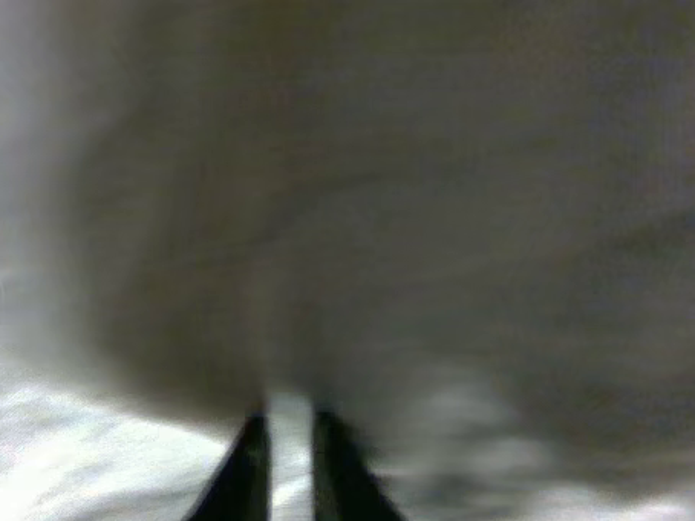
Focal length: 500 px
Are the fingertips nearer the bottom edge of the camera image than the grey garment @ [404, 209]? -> Yes.
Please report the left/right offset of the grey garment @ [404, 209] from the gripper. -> Best guess: 1.9 cm right.
